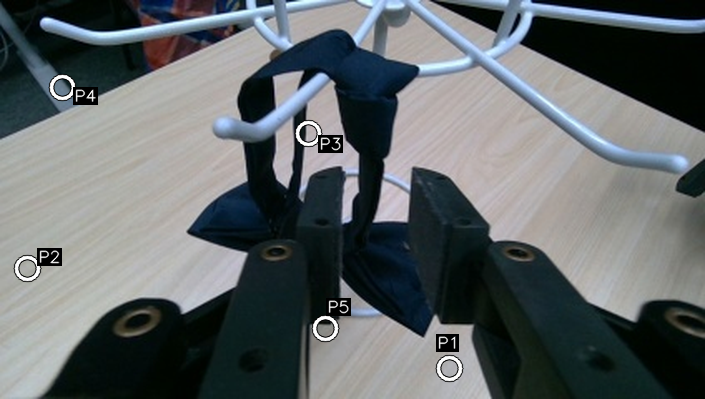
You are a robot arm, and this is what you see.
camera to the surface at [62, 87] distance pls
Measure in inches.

50.9

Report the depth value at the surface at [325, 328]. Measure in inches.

10.2

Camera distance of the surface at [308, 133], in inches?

14.5

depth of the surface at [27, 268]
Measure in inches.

10.7

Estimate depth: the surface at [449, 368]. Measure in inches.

9.8

